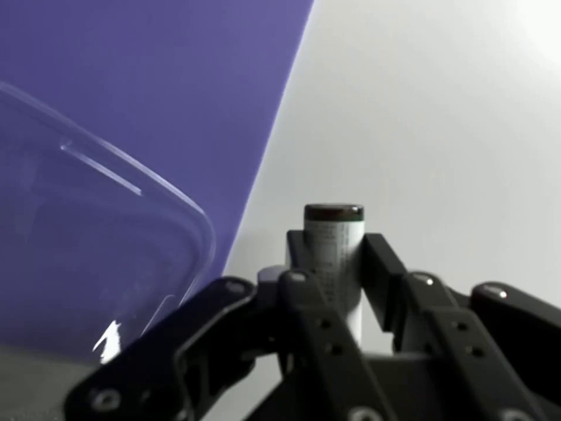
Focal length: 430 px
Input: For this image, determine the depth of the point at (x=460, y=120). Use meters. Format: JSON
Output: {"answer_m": 0.252}
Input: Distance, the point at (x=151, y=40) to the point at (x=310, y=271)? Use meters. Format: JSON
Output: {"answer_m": 0.134}
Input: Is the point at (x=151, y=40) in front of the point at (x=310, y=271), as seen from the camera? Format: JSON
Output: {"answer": false}
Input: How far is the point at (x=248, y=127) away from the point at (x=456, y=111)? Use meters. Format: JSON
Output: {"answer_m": 0.122}
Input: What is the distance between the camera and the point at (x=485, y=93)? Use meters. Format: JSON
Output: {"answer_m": 0.254}
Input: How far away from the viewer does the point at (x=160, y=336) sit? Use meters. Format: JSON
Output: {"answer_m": 0.098}
